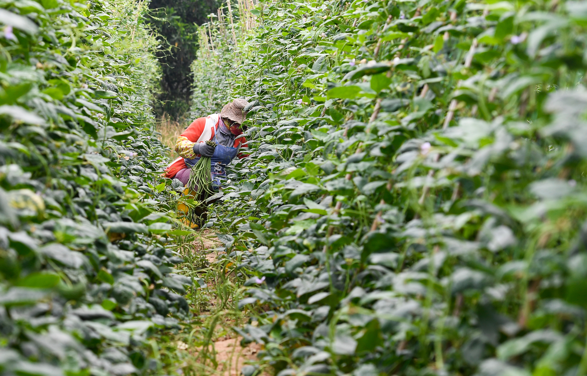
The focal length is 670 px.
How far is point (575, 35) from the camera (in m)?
3.124
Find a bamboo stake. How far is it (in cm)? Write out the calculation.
Location: (453, 101)
Edges: (444, 129), (476, 38)
Size in pixels = √((476 − 444)² + (129 − 38)²) = 96 px
Actual size ≈ 50.3 cm
Depth = focal length × actual size / size in pixels = 670 × 50.3 / 96 = 351.1 cm
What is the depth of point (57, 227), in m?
3.413
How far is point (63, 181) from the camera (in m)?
3.635
